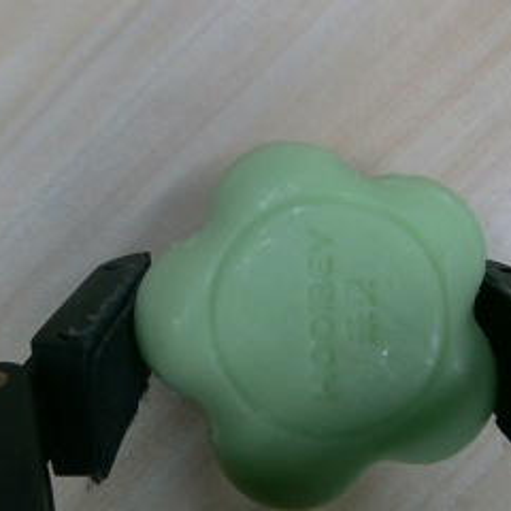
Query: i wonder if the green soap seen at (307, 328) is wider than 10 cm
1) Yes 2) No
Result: 2
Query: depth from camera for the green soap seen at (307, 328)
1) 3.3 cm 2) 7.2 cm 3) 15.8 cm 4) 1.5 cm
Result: 2
